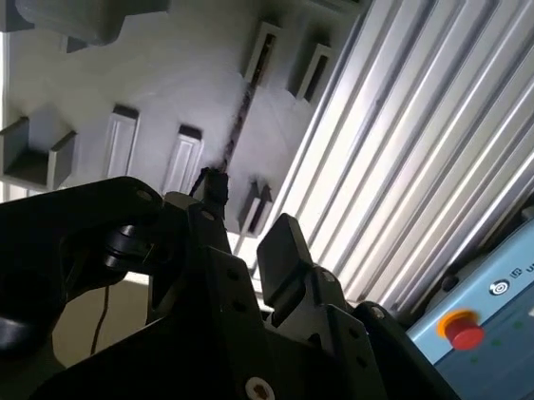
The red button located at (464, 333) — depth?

32.2 cm

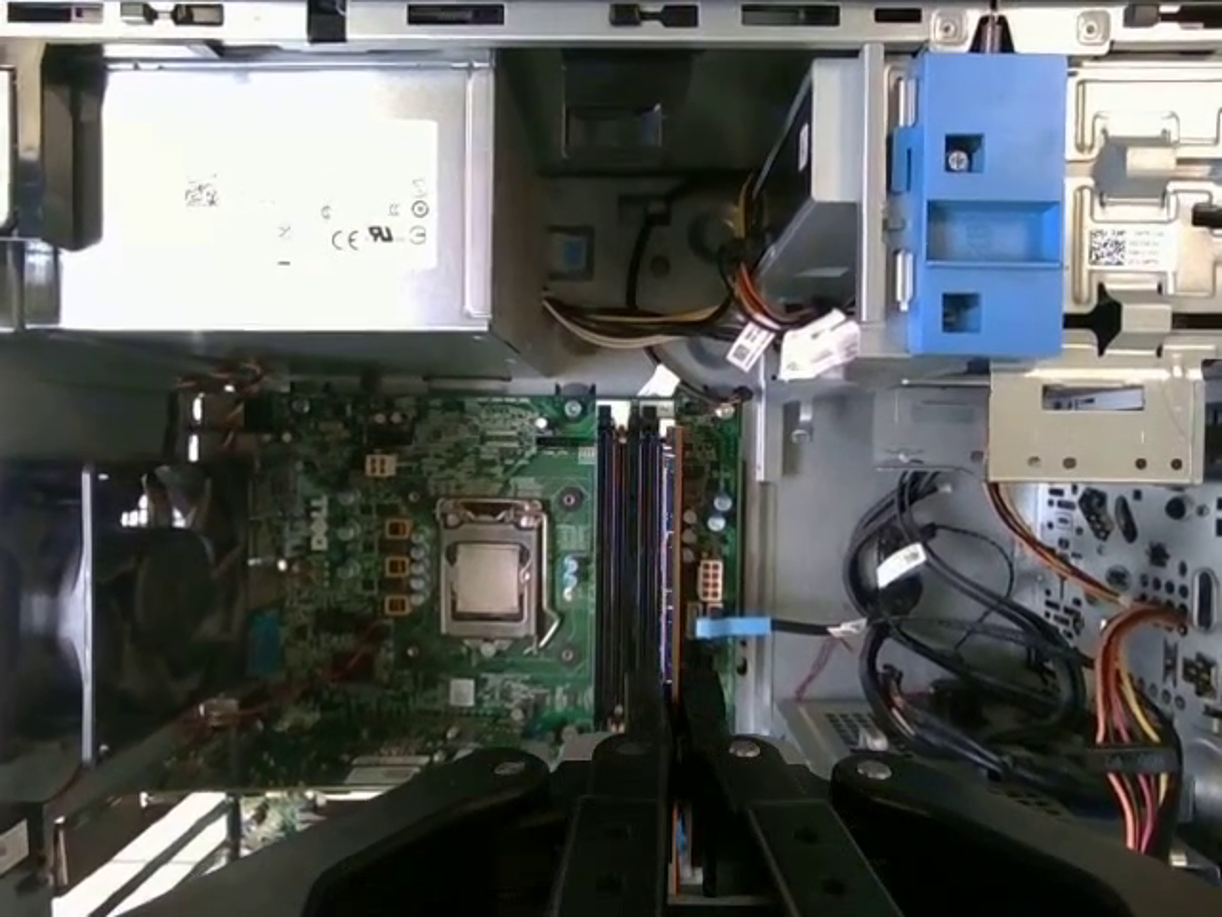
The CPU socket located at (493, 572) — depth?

35.8 cm

